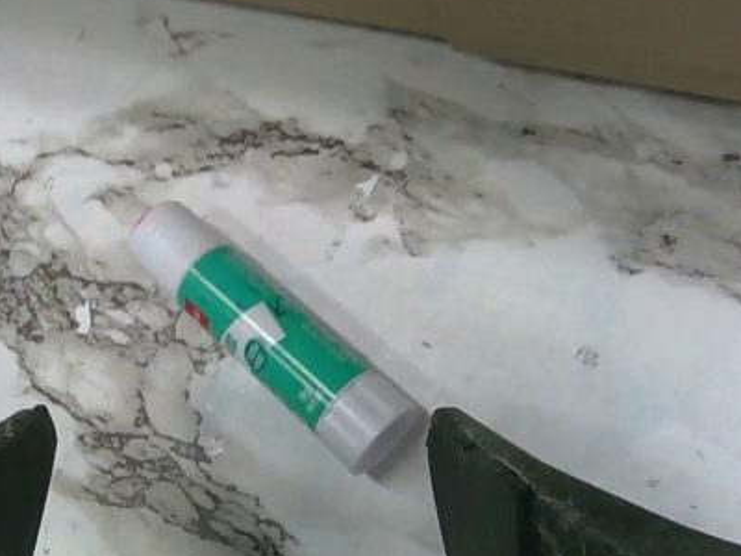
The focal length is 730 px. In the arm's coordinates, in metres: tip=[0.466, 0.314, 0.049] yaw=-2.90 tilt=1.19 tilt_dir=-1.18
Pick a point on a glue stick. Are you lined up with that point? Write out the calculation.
Glue stick: at (315, 373)
Spot straight below the gripper: (284, 446)
Offset right in the image ≈ 0.014 m
Offset up in the image ≈ 0.012 m
Image right, in the arm's axes = (cos(yaw), sin(yaw)) = (cos(-2.90), sin(-2.90)) = (-0.971, -0.239)
Image up, in the arm's axes = (-sin(yaw), cos(yaw)) = (0.239, -0.971)
Move = offset right * image right + offset up * image up = 0.014 * (-0.971, -0.239) + 0.012 * (0.239, -0.971) = (-0.011, -0.015) m
Goal = tip + move = (0.466, 0.314) + (-0.011, -0.015) = (0.455, 0.299) m
Distance to move = sqrt((-0.011)^2 + (-0.015)^2) = 0.019 m
Lined up (within 0.02 m)? 0.019 < 0.02, so yes
